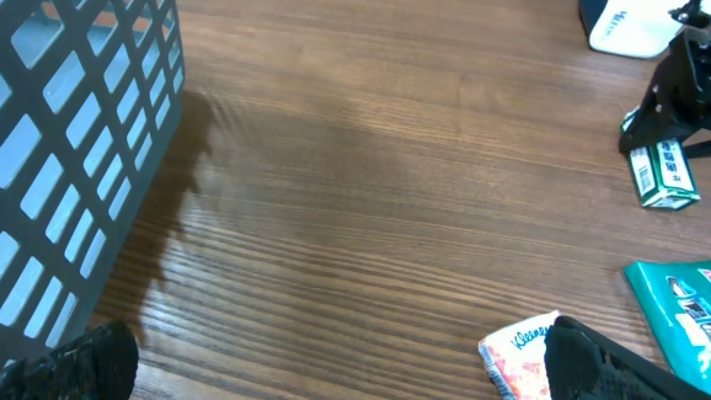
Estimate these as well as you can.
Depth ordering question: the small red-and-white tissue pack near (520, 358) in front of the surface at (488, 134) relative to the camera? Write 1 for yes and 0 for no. 1
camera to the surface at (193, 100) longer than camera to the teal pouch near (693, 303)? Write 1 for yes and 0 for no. 1
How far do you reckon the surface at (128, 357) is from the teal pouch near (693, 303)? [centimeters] 34.9 centimeters
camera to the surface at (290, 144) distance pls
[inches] 13.2 inches
